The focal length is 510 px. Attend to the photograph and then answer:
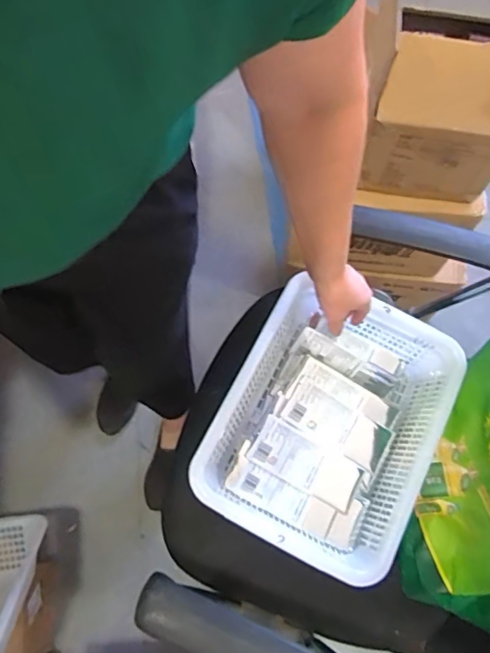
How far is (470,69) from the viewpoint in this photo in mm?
826

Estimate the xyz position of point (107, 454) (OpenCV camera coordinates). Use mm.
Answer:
(-344, 320, 1277)

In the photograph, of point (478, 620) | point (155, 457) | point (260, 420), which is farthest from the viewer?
point (155, 457)

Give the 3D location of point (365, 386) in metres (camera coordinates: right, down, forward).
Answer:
(0.185, 0.093, 0.785)

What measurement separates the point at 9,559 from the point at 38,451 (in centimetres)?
35.9

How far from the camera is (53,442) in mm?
1292

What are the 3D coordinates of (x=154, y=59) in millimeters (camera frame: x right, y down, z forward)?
(-41, -121, 231)

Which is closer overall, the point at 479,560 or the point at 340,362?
the point at 479,560

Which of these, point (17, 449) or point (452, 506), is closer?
point (452, 506)

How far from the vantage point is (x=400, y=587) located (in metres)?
0.714

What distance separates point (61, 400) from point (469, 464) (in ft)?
3.318

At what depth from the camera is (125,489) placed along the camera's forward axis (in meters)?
1.234

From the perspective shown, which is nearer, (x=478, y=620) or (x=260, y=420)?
(x=478, y=620)

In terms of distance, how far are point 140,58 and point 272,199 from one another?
4.547ft

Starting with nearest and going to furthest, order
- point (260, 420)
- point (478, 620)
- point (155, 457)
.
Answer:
point (478, 620) < point (260, 420) < point (155, 457)

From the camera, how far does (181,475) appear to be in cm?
79.6

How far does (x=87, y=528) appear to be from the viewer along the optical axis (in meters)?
1.218

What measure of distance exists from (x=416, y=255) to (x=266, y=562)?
2.449 ft

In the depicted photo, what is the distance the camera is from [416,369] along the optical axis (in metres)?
0.785

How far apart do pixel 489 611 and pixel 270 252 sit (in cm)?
109.5

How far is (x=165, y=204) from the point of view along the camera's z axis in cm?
49.2

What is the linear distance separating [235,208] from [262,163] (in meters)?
0.192

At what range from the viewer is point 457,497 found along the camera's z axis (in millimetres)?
680
